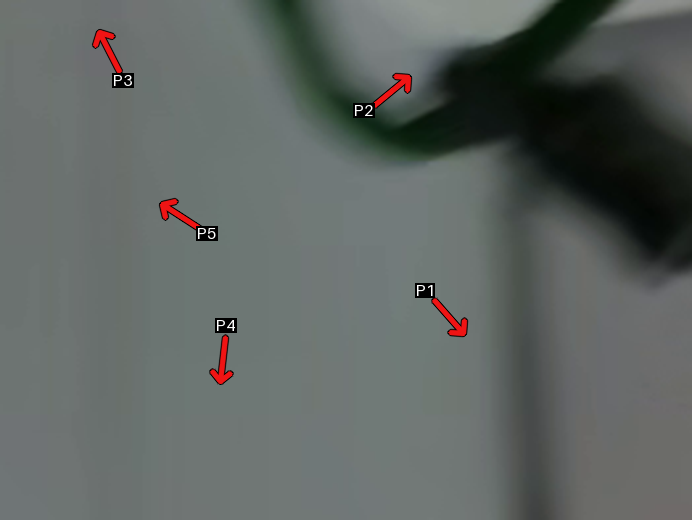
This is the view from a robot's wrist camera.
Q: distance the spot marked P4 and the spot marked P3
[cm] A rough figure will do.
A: 16
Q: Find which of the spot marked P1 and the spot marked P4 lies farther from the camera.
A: spot marked P1
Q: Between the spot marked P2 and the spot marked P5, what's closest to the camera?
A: spot marked P5
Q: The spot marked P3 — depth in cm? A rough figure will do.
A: 71
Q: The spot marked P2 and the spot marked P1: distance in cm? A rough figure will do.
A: 16
